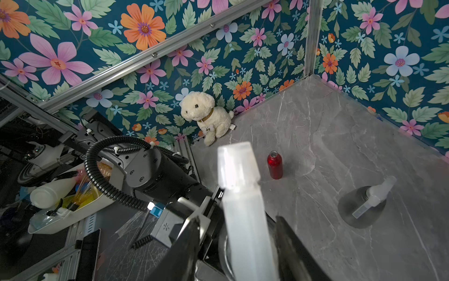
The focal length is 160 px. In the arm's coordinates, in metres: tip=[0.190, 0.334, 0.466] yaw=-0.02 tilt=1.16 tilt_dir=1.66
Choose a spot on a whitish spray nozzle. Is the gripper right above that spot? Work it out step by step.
Whitish spray nozzle: pixel (378, 191)
Where the gripper would land: (274, 265)
Error right in the picture ≈ 0.226 m
Error up in the picture ≈ 0.100 m
Picture right, in the arm's axes = (cos(yaw), sin(yaw)) = (cos(-0.02), sin(-0.02)) = (1.000, -0.020)
Picture up, in the arm's axes = (-sin(yaw), cos(yaw)) = (0.020, 1.000)
Move = error right × picture right + error up × picture up = 0.226 × (1.000, -0.020) + 0.100 × (0.020, 1.000) = (0.228, 0.095) m
New position = tip + move = (0.190, 0.334) + (0.228, 0.095) = (0.418, 0.429) m
Length of the move = √(0.228² + 0.095²) = 0.247 m
Lined up (within 0.02 m)? 0.247 ≥ 0.02, so no
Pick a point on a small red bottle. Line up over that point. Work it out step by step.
Small red bottle: pixel (275, 159)
Where the gripper would land: (274, 265)
Error right in the picture ≈ 0.047 m
Error up in the picture ≈ 0.238 m
Picture right, in the arm's axes = (cos(yaw), sin(yaw)) = (cos(-0.02), sin(-0.02)) = (1.000, -0.020)
Picture up, in the arm's axes = (-sin(yaw), cos(yaw)) = (0.020, 1.000)
Move = error right × picture right + error up × picture up = 0.047 × (1.000, -0.020) + 0.238 × (0.020, 1.000) = (0.052, 0.237) m
New position = tip + move = (0.190, 0.334) + (0.052, 0.237) = (0.242, 0.571) m
Length of the move = √(0.052² + 0.237²) = 0.243 m
Lined up already (within 0.02 m)? 0.243 ≥ 0.02, so no
